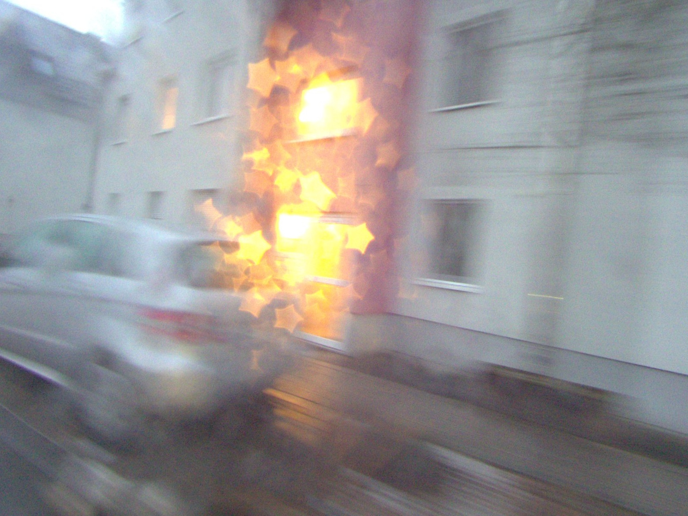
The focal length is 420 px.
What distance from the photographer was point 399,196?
709 centimetres

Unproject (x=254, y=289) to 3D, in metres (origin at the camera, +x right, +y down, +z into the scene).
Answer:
(-0.71, 0.24, 3.38)

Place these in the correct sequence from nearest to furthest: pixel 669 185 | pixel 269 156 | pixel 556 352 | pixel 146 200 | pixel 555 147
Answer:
1. pixel 555 147
2. pixel 669 185
3. pixel 556 352
4. pixel 269 156
5. pixel 146 200

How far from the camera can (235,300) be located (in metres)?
3.25

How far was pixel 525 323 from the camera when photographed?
18.7 ft

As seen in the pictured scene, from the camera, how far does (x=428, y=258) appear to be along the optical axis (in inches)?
276

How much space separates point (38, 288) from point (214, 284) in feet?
5.32

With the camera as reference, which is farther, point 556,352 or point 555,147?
point 556,352

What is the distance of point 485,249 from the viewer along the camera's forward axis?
6195 millimetres

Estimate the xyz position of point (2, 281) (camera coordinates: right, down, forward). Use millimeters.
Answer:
(-3188, 215, 4089)

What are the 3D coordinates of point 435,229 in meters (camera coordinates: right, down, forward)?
(1.52, -0.45, 6.98)

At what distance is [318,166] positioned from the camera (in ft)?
24.5

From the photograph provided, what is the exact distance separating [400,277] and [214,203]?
4375mm

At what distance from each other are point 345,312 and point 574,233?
3491mm

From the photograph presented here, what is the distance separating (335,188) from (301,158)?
109 cm

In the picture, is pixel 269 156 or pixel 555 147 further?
pixel 269 156

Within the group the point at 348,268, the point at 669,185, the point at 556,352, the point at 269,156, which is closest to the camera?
the point at 669,185

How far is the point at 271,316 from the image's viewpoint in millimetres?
3541

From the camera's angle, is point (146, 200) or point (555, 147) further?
point (146, 200)

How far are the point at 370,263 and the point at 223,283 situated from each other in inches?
147

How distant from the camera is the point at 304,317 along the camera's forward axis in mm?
3995

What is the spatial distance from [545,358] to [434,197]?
2.89 m

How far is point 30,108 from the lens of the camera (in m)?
17.0
